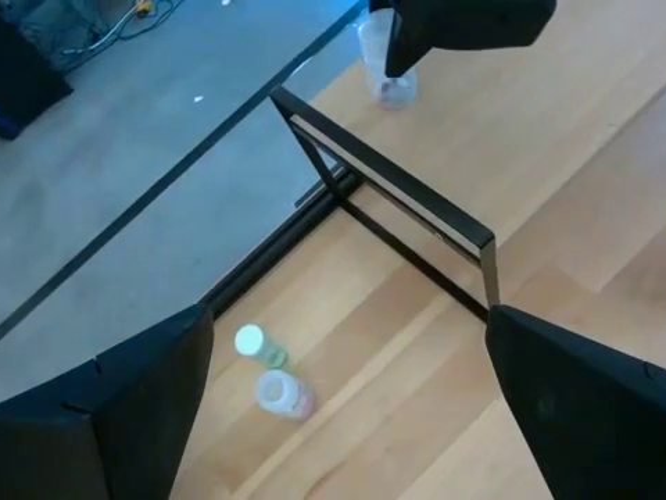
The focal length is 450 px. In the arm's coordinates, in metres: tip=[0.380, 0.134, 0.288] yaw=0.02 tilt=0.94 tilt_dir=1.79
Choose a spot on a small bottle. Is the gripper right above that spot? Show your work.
Small bottle: pixel (286, 397)
Spot straight below the gripper: (422, 472)
Gap right in the picture ~ -0.095 m
Gap up in the picture ~ 0.051 m
Picture right, in the arm's axes = (cos(yaw), sin(yaw)) = (cos(0.02), sin(0.02)) = (1.000, 0.020)
Picture up, in the arm's axes = (-sin(yaw), cos(yaw)) = (-0.020, 1.000)
Move = gap right * picture right + gap up * picture up = -0.095 * (1.000, 0.020) + 0.051 * (-0.020, 1.000) = (-0.096, 0.049) m
New position = tip + move = (0.380, 0.134) + (-0.096, 0.049) = (0.284, 0.183) m
Length of the move = sqrt((-0.096)**2 + 0.049**2) = 0.108 m
Lined up (within 0.02 m)? 0.108 >= 0.02, so no
